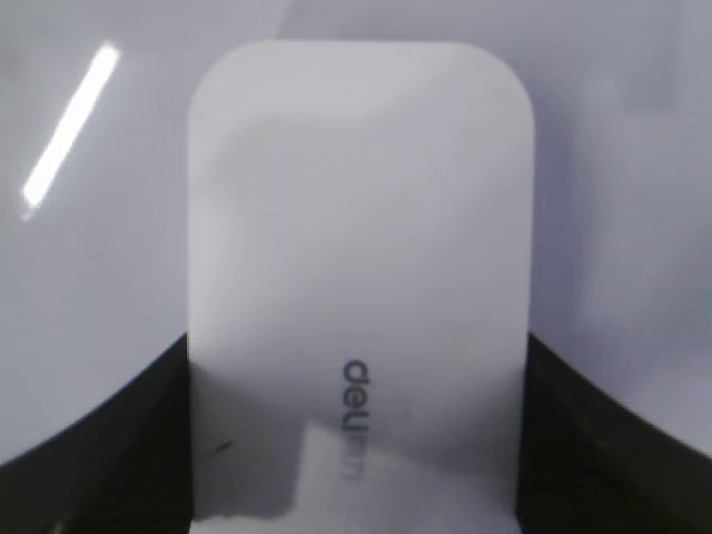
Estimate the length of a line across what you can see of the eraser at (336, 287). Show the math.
Actual size ≈ 5.9 cm
Edges: (188, 287), (528, 287)
Apparent size = 528 − 188 = 340 px
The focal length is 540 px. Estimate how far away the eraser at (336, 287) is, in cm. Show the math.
Depth = focal length × actual size / apparent size = 540 × 5.9 / 340 = 9.4 cm
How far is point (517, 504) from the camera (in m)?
0.10
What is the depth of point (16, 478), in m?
0.07
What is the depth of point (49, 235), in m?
0.15
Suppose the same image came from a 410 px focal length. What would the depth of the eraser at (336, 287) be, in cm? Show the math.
Depth = focal length × actual size / apparent size = 410 × 5.9 / 340 = 7.1 cm
